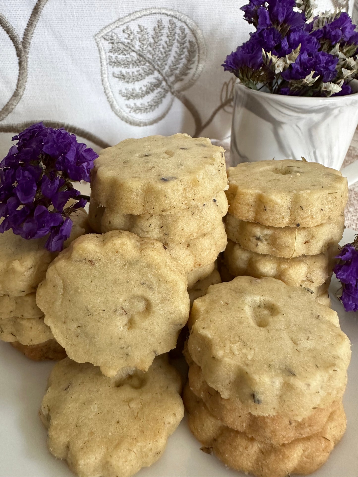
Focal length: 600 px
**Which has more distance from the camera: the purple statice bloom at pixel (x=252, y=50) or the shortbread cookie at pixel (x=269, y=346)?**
the purple statice bloom

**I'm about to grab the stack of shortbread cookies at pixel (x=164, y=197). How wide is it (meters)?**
0.057 meters

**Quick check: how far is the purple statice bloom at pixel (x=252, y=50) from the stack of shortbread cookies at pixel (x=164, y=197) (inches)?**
4.2 inches

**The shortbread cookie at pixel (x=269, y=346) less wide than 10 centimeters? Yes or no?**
yes

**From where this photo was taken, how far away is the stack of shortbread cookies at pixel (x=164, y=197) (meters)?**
0.215 meters

